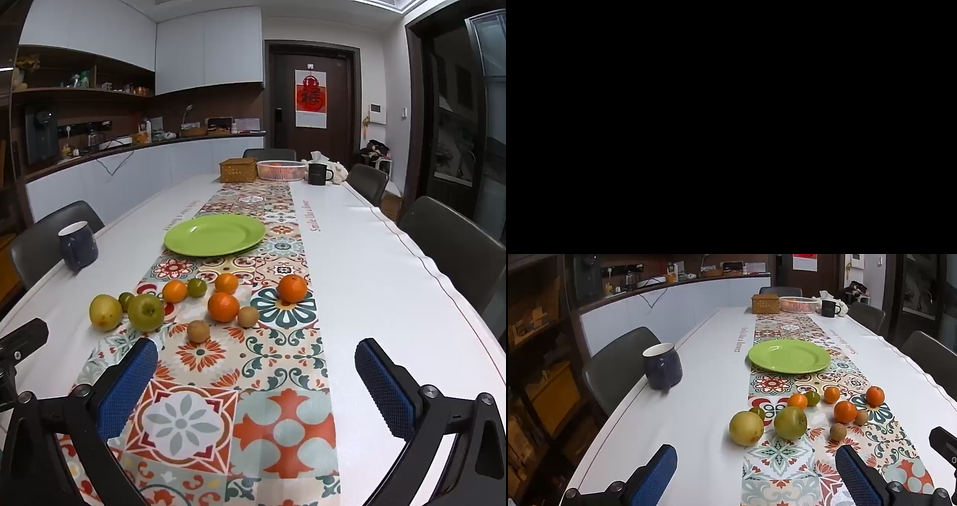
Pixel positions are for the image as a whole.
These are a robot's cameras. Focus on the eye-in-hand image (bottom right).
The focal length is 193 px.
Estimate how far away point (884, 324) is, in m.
1.684
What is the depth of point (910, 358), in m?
0.537
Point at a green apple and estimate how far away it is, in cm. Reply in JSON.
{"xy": [790, 422], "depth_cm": 25.4}
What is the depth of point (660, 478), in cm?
8.4
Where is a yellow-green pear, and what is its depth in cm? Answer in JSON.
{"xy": [746, 428], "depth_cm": 24.6}
